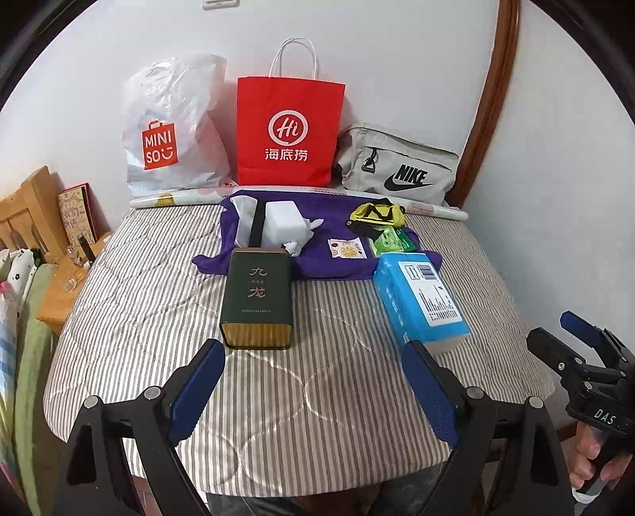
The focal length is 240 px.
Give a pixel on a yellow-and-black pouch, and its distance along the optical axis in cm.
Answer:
(377, 212), 49.4 cm

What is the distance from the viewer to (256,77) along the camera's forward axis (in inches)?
14.33

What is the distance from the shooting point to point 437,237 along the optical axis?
532 mm

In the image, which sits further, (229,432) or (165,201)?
(165,201)

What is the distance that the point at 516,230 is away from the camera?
1.710 feet

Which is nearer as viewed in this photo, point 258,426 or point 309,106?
point 258,426

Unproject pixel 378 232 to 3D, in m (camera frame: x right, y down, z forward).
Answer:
(0.118, -0.079, 0.431)

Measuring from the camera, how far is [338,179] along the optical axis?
63.6 cm

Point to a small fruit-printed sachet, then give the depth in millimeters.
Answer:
(346,249), 430 millimeters

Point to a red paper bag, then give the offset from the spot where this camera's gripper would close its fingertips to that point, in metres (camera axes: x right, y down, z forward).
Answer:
(287,131), offset (-0.057, -0.349, 0.332)

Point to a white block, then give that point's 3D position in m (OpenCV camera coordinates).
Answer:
[284, 220], at (-0.045, -0.084, 0.364)

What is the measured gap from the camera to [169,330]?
283 mm

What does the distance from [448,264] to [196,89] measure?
64.0cm

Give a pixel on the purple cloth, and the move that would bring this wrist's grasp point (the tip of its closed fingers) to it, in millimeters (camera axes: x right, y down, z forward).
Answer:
(317, 234), offset (8, -112, 323)

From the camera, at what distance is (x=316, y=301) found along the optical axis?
35.4 centimetres

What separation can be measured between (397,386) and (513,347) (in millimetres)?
279

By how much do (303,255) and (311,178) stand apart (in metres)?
0.248

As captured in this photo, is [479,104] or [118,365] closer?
[118,365]

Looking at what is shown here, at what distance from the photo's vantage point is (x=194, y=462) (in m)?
0.180

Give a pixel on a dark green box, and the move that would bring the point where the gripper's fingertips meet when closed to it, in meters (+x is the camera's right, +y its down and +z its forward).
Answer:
[258,293], offset (-0.062, -0.014, 0.139)

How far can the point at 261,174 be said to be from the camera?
1.745 ft

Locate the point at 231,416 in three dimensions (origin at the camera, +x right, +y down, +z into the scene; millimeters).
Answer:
(-91, 155, 226)

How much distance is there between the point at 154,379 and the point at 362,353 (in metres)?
0.269
